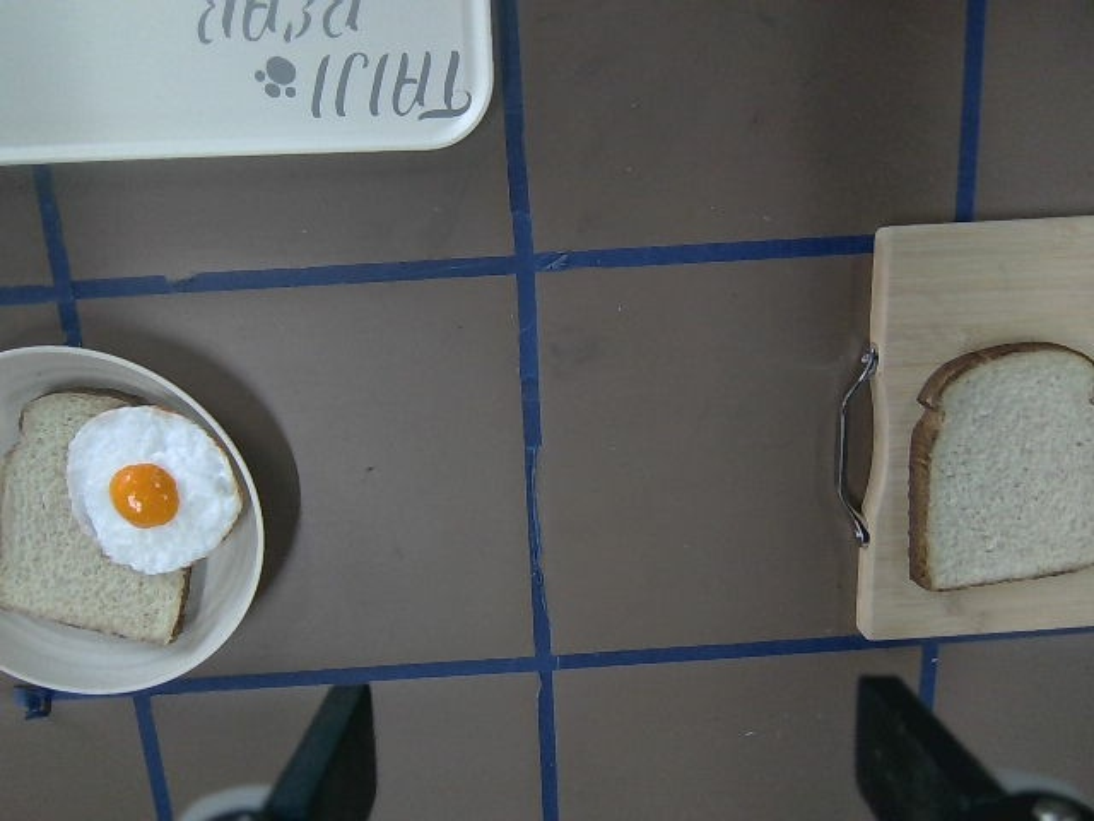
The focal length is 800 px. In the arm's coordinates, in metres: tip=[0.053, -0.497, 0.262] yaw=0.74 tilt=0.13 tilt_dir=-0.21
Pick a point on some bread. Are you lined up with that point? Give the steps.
Bread: at (1000, 495)
Spot straight below the gripper: (535, 411)
Gap right in the image ≈ 0.254 m
Gap up in the image ≈ -0.053 m
Image right, in the arm's axes = (cos(yaw), sin(yaw)) = (cos(0.74), sin(0.74)) = (0.738, 0.674)
Image up, in the arm's axes = (-sin(yaw), cos(yaw)) = (-0.674, 0.738)
Move = gap right × image right + gap up × image up = 0.254 × (0.738, 0.674) + (-0.053) × (-0.674, 0.738) = (0.223, 0.132) m
New position = tip + move = (0.053, -0.497) + (0.223, 0.132) = (0.276, -0.365) m
Length of the move = √(0.223² + 0.132²) = 0.259 m
Lined up (within 0.02 m)? 0.259 ≥ 0.02, so no
